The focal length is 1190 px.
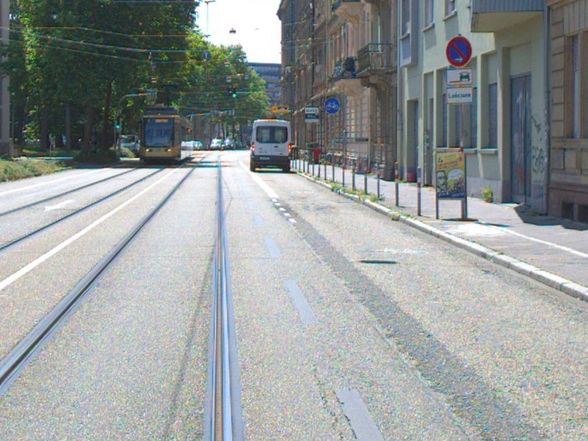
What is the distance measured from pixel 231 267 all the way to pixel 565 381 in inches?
286

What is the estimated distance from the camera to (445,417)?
683 cm

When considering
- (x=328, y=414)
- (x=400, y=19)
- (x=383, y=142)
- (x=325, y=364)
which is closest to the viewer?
(x=328, y=414)

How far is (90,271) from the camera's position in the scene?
13.8m

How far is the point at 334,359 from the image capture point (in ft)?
27.5

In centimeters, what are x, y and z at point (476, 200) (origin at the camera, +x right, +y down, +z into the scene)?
(454, -49, 2979)

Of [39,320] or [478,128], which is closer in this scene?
[39,320]

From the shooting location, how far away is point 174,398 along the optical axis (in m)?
7.15

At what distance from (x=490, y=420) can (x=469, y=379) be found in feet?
3.78

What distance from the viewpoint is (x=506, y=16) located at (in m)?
25.5

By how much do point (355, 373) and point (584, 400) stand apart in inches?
58.4

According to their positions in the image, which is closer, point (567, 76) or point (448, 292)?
point (448, 292)

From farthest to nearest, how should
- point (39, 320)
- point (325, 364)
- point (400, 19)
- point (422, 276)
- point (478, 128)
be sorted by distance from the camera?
1. point (400, 19)
2. point (478, 128)
3. point (422, 276)
4. point (39, 320)
5. point (325, 364)

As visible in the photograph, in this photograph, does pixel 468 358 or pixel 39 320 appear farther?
pixel 39 320

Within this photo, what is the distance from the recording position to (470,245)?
59.5ft

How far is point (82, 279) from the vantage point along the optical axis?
13.1 meters

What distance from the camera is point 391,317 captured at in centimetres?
1070

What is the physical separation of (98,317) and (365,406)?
13.5ft

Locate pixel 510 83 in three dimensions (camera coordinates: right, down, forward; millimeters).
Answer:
(5126, -3104, 28184)

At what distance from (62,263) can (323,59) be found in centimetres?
6186

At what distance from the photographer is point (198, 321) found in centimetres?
1021

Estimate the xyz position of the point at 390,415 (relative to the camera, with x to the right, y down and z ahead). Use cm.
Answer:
(55, 105, 681)

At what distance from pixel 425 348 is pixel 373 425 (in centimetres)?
270
